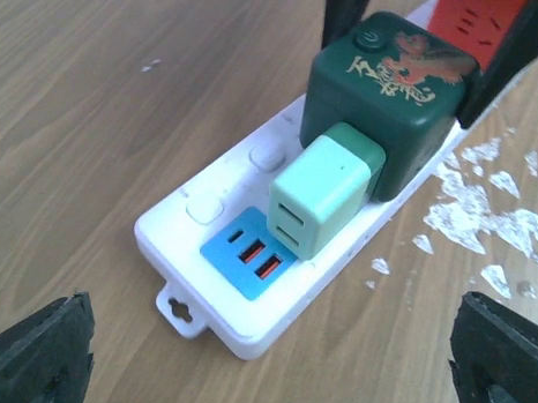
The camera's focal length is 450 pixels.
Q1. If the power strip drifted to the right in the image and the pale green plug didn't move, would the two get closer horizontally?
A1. Yes

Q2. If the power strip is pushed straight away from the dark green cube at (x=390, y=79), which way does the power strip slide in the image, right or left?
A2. Left

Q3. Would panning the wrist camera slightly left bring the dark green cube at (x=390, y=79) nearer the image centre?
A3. No

